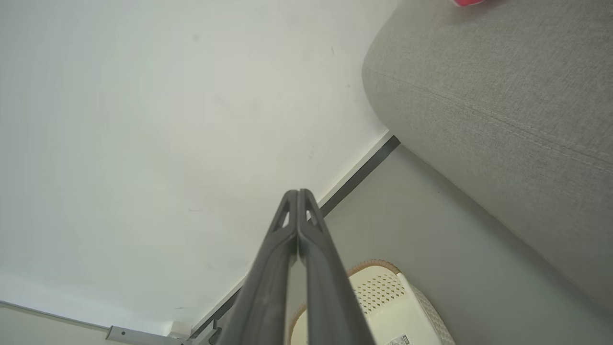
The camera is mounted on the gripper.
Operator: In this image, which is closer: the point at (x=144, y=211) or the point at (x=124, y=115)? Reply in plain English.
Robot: The nearer to the camera, of the point at (x=144, y=211) and the point at (x=124, y=115), is the point at (x=124, y=115).
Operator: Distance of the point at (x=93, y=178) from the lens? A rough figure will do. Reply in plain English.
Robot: The depth of the point at (x=93, y=178) is 24 inches.
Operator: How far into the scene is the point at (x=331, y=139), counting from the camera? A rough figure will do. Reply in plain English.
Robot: The depth of the point at (x=331, y=139) is 27 inches.
